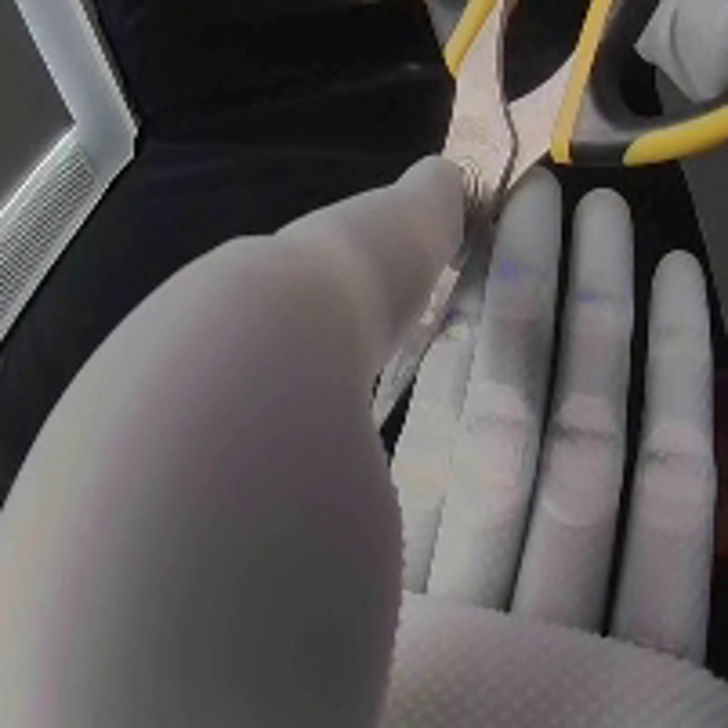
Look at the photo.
[request] For this image, determine the depth of point (41, 63).
[reply] about 46.1 inches
[request] Let me check the distance from point (5, 425) to point (16, 121).
[reply] about 28.4 inches
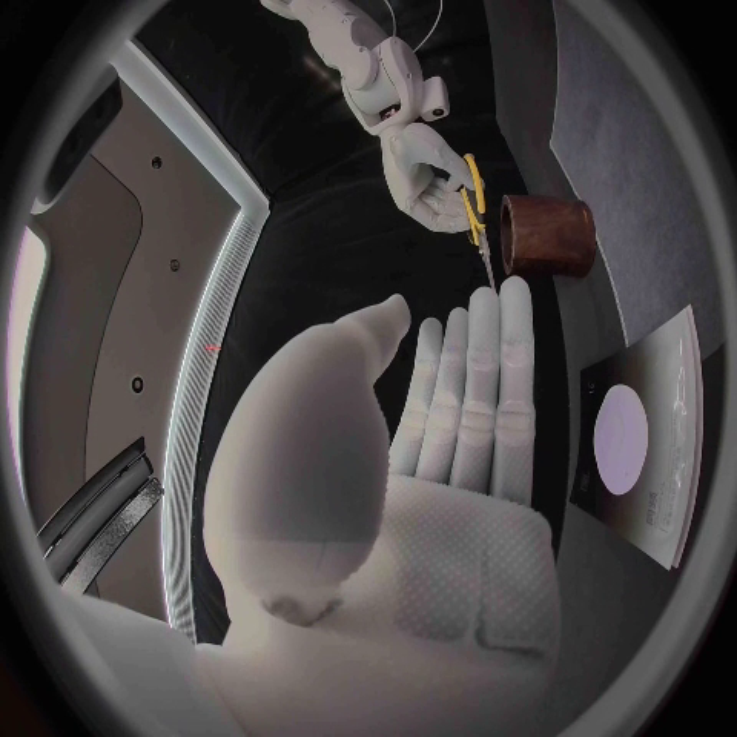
[request] For this image, determine the depth of point (254, 324).
[reply] about 43.1 inches
[request] Let me check the distance from point (201, 341) to point (232, 261).
[reply] about 19.4 inches
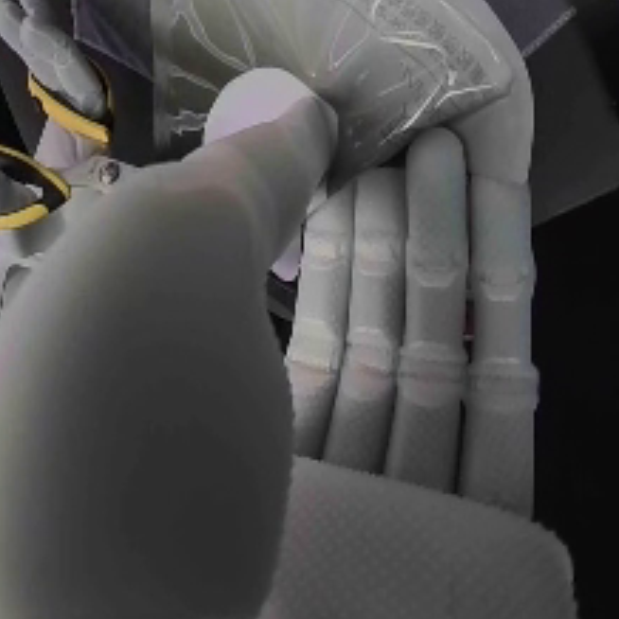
[request] For this image, determine the depth of point (126, 26).
[reply] about 10.2 inches
[request] Let me check the distance from point (126, 26) to point (75, 4).
[reply] about 2.1 inches
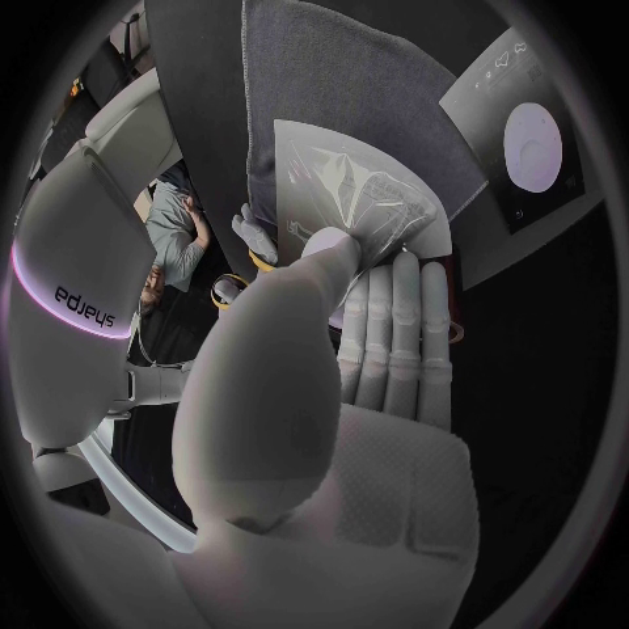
[request] For this image, determine the depth of point (431, 150).
[reply] about 5.3 inches
[request] Let me check the distance from point (269, 125) to point (431, 150).
[reply] about 7.7 inches
